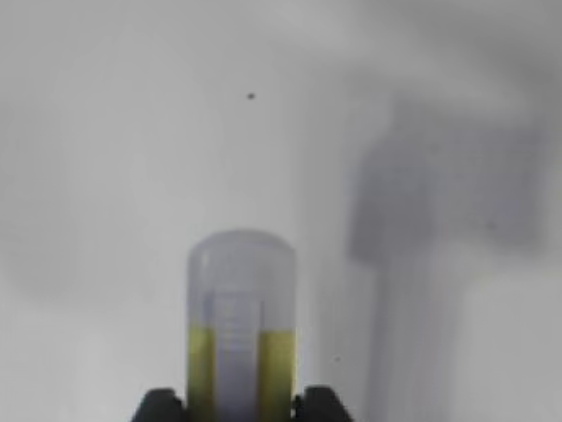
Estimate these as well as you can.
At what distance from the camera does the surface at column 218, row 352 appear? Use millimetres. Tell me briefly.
110 mm, roughly.

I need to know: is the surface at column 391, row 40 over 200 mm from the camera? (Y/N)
N

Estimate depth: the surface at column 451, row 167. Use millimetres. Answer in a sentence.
I'd say 159 mm.

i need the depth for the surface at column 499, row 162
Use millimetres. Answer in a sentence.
I'd say 157 mm.

